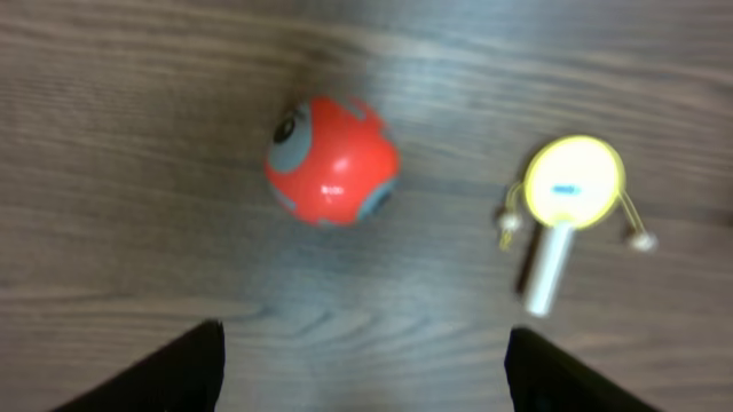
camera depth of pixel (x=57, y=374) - 24.4 cm.
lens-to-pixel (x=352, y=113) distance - 14.8 cm.
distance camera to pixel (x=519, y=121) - 19.6 cm.
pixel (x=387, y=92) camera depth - 18.9 cm.
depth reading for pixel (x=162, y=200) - 20.6 cm.
